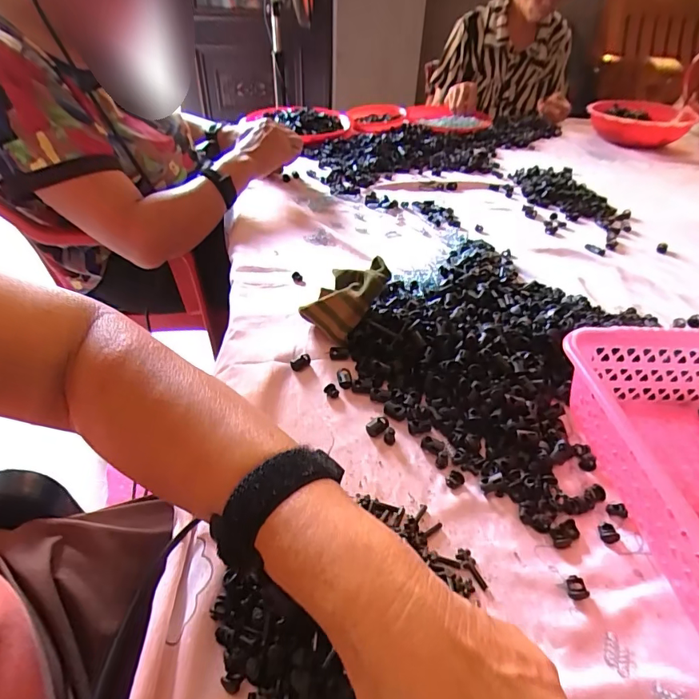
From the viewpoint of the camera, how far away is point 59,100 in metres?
0.593

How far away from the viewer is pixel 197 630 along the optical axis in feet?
0.908

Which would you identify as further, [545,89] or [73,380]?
[545,89]

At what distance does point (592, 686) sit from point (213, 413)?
26.8cm

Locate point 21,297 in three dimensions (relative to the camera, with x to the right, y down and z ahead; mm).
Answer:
(-164, -26, 227)

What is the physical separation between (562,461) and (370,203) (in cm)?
54.7

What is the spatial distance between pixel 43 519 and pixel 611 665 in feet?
1.402

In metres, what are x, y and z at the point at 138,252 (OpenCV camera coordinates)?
(-0.299, -0.138, 0.642)

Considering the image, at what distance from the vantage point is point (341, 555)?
0.617ft

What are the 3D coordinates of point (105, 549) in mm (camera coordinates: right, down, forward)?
(-198, 162, 366)

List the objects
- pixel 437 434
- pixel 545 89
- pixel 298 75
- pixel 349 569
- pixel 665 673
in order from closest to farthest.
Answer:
1. pixel 349 569
2. pixel 665 673
3. pixel 437 434
4. pixel 545 89
5. pixel 298 75

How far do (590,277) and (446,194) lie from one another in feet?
1.032

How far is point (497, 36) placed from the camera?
1320 mm

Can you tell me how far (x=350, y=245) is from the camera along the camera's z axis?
2.186ft

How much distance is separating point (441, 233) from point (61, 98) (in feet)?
1.818

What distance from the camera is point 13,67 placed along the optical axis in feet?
1.795

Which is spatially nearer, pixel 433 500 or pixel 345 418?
pixel 433 500

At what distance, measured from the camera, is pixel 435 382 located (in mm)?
426

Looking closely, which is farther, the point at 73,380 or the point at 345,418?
the point at 345,418

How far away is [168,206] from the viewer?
641mm

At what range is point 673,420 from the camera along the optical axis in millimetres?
423

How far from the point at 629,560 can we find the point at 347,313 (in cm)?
31.8

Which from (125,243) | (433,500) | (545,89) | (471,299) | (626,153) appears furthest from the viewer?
(545,89)
